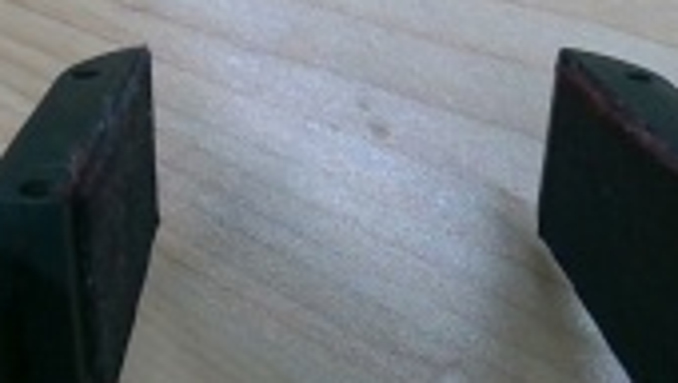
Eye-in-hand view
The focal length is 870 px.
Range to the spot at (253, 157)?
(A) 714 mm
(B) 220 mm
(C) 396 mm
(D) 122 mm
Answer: D
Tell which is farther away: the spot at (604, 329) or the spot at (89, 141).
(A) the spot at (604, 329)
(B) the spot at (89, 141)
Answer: A
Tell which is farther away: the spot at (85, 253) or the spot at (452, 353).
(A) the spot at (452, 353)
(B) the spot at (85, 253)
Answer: A
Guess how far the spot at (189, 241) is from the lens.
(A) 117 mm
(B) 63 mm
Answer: A
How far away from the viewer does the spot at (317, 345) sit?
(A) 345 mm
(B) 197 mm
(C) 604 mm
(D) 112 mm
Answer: D
